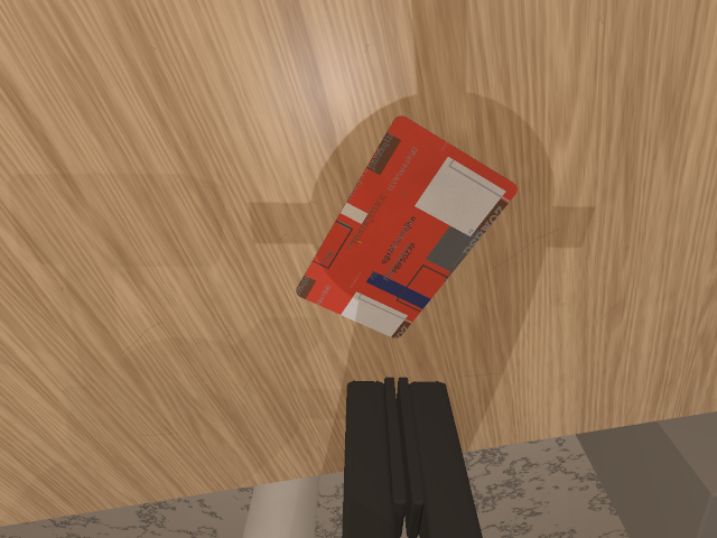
depth of the surface at (454, 94)
(in cm) 13.2 centimeters
I'd like to know which is nearer the camera: the card at pixel (403, 229) or the surface at (87, 334). the card at pixel (403, 229)
In this image, is the surface at (146, 469) over 60 centimeters away from the camera? (Y/N) N
Where along the depth axis is the surface at (416, 279), counting from the camera in cm? 17.0 centimeters
closer one? the surface at (90, 386) / the surface at (340, 470) the surface at (90, 386)
If I'm looking through this camera, how far away is the surface at (599, 28) in cm? 12.2 centimeters
Tell me the distance between the card at pixel (403, 229) and the surface at (87, 334). (in cm) 15.6 centimeters
Find the distance between the surface at (340, 470) and the surface at (90, 386). (in cm) 14.7 centimeters
